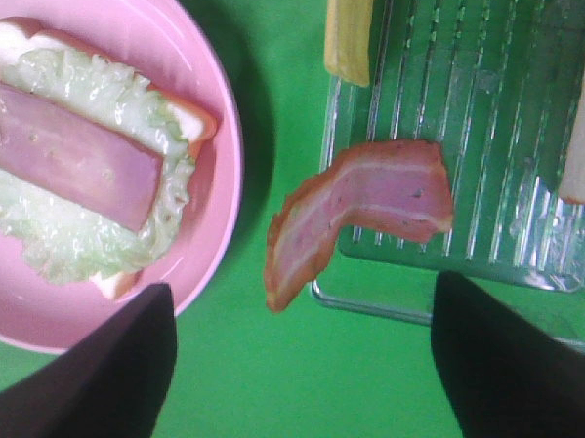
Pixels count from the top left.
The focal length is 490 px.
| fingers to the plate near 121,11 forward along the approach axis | 16.1 cm |
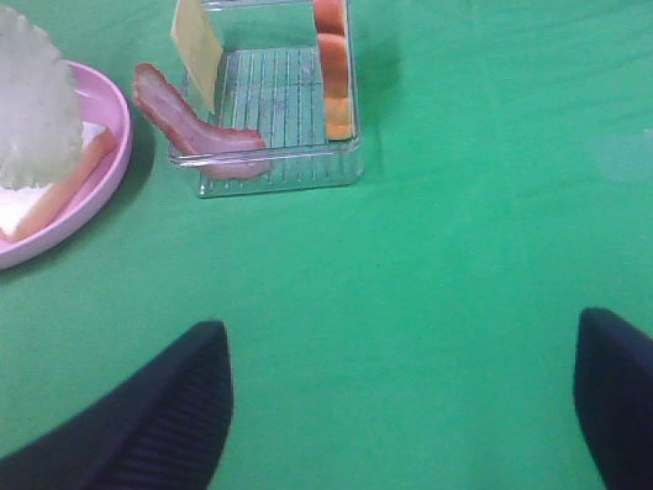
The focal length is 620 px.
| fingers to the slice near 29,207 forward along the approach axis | 29.6 cm |
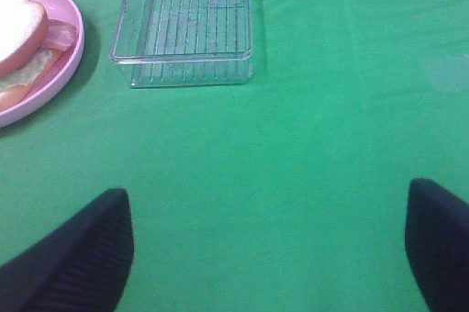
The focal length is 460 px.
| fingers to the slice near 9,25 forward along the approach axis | 33.9 cm |
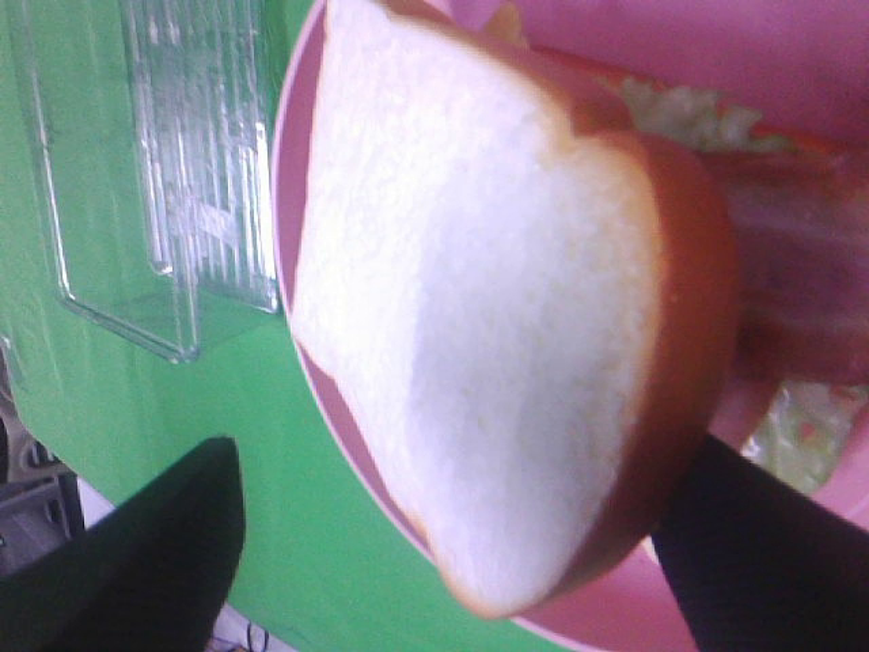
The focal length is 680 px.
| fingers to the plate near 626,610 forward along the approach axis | 4.1 cm |
